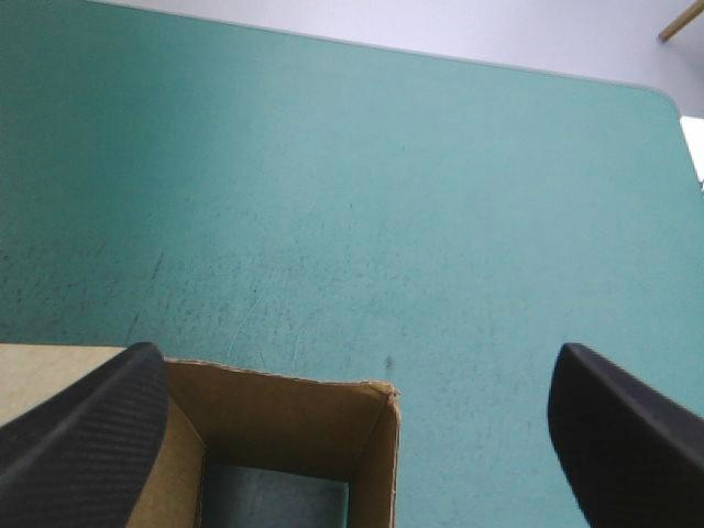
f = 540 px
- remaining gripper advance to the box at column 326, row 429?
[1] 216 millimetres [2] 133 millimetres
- [2]
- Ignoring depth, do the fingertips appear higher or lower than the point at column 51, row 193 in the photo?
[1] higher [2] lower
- [2]
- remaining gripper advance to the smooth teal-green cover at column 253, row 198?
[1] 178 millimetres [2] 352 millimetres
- [2]
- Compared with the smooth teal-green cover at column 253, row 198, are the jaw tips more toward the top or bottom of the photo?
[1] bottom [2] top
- [1]
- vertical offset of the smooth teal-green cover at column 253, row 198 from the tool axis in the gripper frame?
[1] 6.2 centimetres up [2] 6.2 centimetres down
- [2]
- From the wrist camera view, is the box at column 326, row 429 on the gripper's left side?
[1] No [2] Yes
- [2]
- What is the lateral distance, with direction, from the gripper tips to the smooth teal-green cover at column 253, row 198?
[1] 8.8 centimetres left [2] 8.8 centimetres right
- [1]
